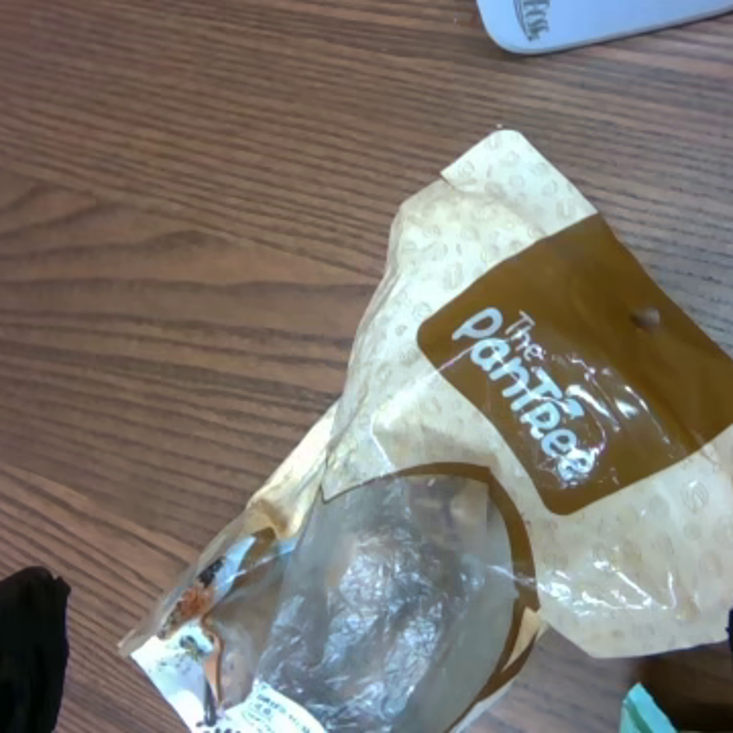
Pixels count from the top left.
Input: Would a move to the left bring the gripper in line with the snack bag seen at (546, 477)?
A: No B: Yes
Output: A
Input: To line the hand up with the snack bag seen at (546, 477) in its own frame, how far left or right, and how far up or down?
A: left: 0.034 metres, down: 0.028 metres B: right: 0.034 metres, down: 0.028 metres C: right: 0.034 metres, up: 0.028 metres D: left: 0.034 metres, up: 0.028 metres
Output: B
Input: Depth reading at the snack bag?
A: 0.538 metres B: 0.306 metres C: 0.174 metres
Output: C
